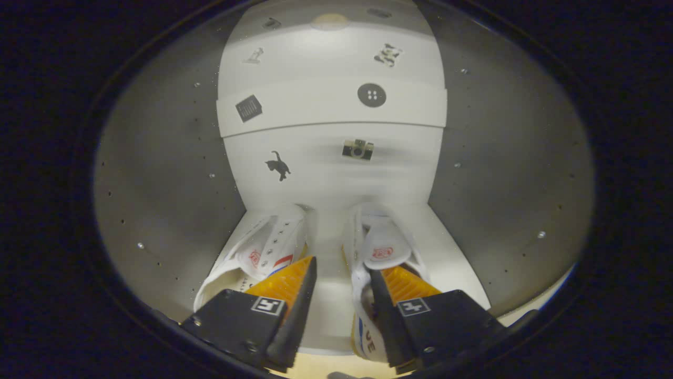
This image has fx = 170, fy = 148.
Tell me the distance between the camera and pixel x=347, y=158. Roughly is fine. About 23 cm.
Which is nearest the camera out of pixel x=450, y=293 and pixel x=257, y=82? Pixel x=450, y=293.
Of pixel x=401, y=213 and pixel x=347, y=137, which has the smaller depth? Pixel x=347, y=137.
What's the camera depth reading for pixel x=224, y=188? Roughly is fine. About 22 cm.
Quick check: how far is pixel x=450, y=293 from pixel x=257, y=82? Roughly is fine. About 31 cm.
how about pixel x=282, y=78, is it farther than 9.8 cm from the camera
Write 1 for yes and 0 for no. 1
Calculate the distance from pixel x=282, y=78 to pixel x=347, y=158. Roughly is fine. About 16 cm.
